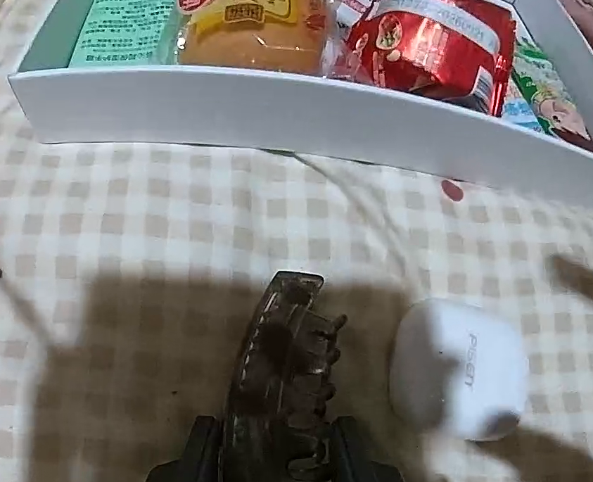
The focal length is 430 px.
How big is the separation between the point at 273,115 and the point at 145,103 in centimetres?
4.1

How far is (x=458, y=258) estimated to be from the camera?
150 mm

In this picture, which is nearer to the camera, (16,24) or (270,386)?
(270,386)

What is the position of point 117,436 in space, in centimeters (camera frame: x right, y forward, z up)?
(-4.7, 9.8, -5.0)

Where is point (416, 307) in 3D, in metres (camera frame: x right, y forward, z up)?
(0.038, 0.132, -0.020)

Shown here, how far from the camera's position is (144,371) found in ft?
0.36

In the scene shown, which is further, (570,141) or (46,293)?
(570,141)

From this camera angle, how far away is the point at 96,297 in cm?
11.7

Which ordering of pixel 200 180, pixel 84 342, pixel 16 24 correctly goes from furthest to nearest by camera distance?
pixel 16 24
pixel 200 180
pixel 84 342

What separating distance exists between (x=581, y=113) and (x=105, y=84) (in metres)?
0.23

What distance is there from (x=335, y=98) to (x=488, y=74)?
0.208 ft

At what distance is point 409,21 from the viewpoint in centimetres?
13.7

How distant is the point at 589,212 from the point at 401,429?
138 mm

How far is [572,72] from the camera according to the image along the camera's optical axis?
0.21 m

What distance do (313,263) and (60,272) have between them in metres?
0.08

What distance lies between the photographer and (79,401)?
10.1cm

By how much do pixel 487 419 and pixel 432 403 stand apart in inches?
0.73

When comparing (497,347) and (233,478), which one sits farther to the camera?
(497,347)

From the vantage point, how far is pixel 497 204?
162 millimetres

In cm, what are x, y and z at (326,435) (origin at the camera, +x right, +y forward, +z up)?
(0.8, 10.3, -4.9)

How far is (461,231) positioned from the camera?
0.15 metres

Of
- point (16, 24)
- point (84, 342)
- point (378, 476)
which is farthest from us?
point (16, 24)

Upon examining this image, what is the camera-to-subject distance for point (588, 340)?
0.13 metres
